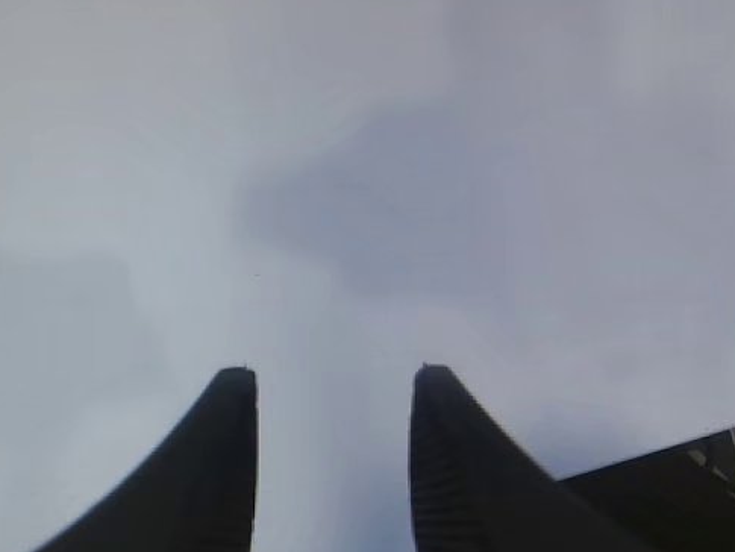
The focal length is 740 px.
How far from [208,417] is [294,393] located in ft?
0.481

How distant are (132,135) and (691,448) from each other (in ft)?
0.712

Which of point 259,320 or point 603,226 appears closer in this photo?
point 259,320

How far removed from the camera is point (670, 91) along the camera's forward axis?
0.887ft

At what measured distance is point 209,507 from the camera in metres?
0.081

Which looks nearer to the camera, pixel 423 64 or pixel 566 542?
pixel 566 542

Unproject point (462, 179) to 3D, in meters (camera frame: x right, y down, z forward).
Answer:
(0.033, -0.033, 0.256)

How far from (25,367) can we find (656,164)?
0.730 feet

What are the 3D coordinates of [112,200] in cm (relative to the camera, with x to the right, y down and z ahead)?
(-8.3, -2.4, 23.8)

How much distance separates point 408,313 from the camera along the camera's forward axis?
251 millimetres

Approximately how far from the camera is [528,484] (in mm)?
86

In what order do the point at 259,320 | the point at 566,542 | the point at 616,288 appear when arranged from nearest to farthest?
the point at 566,542
the point at 259,320
the point at 616,288

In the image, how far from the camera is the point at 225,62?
0.246 m

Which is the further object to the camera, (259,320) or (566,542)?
(259,320)

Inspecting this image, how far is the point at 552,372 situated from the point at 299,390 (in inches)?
3.36

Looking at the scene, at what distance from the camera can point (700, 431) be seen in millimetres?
267

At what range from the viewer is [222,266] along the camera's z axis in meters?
0.242

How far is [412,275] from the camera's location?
252 mm

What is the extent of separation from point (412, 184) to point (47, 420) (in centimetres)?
14.0

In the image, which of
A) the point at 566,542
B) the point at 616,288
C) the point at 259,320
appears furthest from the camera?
the point at 616,288

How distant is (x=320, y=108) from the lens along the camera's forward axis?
0.250 metres

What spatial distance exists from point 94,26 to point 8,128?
0.144 feet

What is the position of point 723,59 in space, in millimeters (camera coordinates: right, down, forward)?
(128, -78, 274)
